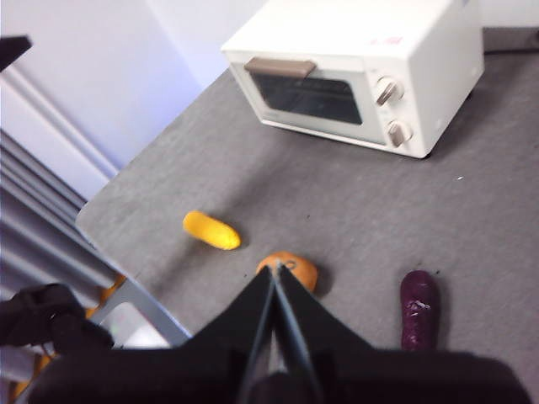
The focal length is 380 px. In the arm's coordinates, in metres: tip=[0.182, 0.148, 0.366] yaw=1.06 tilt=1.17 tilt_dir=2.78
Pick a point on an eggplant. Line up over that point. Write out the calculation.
Eggplant: at (418, 305)
Going straight down, the gripper lands: below the picture
Error right in the picture: about 0.061 m
Error up in the picture: about 0.140 m
Picture right, in the arm's axes = (cos(yaw), sin(yaw)) = (cos(1.06), sin(1.06)) = (0.489, 0.872)
Picture up, in the arm's axes = (-sin(yaw), cos(yaw)) = (-0.872, 0.489)
Move = error right * picture right + error up * picture up = 0.061 * (0.489, 0.872) + 0.140 * (-0.872, 0.489) = (-0.092, 0.122) m
Goal = tip + move = (0.182, 0.148) + (-0.092, 0.122) = (0.090, 0.270) m
Distance to move = sqrt((-0.092)^2 + 0.122^2) = 0.153 m
Lined up already (within 0.02 m)? 0.153 >= 0.02, so no
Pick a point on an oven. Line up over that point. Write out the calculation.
Oven: at (357, 71)
Going straight down, the gripper lands: below the picture
Error right in the picture: about 0.060 m
Error up in the picture: about 0.406 m
Picture right, in the arm's axes = (cos(yaw), sin(yaw)) = (cos(1.06), sin(1.06)) = (0.489, 0.872)
Picture up, in the arm's axes = (-sin(yaw), cos(yaw)) = (-0.872, 0.489)
Move = error right * picture right + error up * picture up = 0.060 * (0.489, 0.872) + 0.406 * (-0.872, 0.489) = (-0.325, 0.251) m
Goal = tip + move = (0.182, 0.148) + (-0.325, 0.251) = (-0.143, 0.399) m
Distance to move = sqrt((-0.325)^2 + 0.251^2) = 0.411 m
Lined up already (within 0.02 m)? 0.411 >= 0.02, so no
